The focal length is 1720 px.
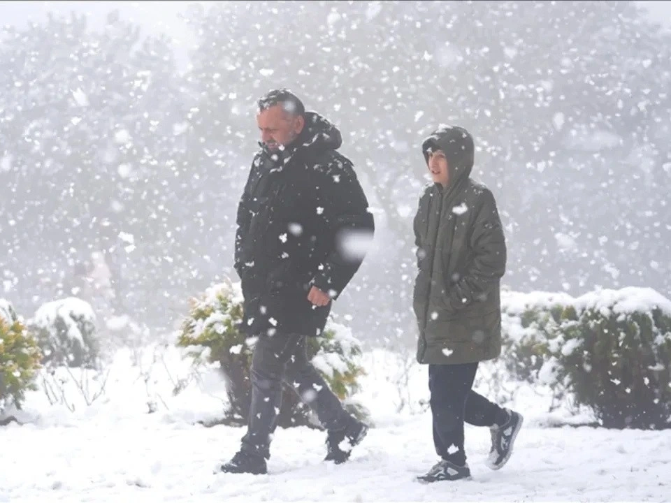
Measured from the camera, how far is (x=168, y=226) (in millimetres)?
55360

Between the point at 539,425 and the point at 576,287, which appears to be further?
the point at 576,287

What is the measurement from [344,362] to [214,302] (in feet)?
4.53

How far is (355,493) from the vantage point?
843 centimetres

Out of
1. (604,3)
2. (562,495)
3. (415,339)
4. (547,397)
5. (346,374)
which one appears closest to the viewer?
(562,495)

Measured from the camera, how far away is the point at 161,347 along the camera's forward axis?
32.2 metres

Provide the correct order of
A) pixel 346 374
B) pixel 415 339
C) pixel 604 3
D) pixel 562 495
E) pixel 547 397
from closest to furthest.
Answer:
pixel 562 495, pixel 346 374, pixel 547 397, pixel 415 339, pixel 604 3

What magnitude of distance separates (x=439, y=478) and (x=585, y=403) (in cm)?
449

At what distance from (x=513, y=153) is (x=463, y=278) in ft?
144

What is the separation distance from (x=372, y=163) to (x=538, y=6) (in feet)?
23.1

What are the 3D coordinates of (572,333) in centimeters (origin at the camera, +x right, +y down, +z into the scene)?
(183, 64, 1335)

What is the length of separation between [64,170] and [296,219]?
46650mm

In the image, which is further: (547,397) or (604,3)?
(604,3)

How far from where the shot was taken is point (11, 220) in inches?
2179

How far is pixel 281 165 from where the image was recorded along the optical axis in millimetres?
9660

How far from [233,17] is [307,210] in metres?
47.1

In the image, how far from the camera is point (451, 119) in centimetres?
5103

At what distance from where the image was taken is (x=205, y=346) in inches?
515

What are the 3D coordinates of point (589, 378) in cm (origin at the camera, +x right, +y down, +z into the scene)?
(192, 97, 1309)

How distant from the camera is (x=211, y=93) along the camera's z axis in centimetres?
5411

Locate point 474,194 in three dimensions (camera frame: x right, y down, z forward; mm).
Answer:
(715, -294, 8886)

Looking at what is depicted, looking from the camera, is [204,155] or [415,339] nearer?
[415,339]

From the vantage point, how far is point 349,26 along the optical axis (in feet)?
174
